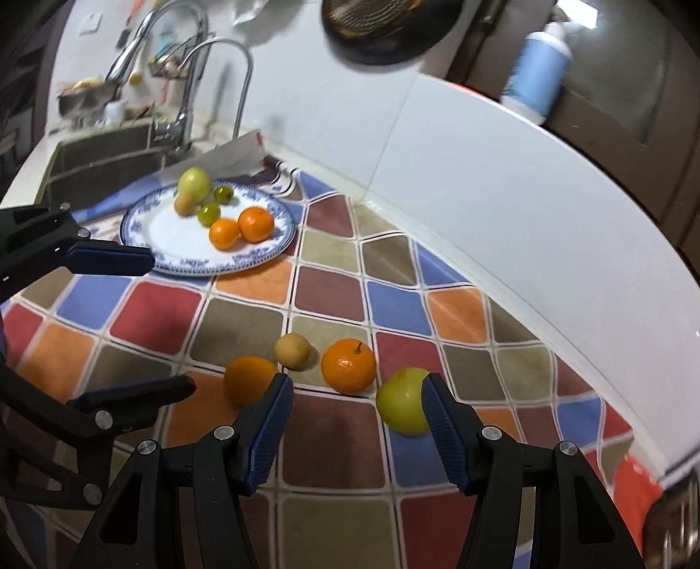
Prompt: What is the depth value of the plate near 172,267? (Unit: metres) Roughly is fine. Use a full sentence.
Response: From the lens, the plate near 172,267 is about 0.22m away.

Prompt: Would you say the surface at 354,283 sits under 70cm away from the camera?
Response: Yes.

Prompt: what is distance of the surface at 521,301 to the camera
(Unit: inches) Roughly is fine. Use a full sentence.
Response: Relative to the camera, the surface at 521,301 sits at a depth of 12in.

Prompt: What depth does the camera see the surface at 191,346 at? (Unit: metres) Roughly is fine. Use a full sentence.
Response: The distance between the lens and the surface at 191,346 is 0.19m.

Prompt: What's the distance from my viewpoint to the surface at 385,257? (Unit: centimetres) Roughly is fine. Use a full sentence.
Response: The range from the camera to the surface at 385,257 is 35cm.

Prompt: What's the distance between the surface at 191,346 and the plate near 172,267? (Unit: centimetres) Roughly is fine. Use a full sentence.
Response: The surface at 191,346 and the plate near 172,267 are 8cm apart.

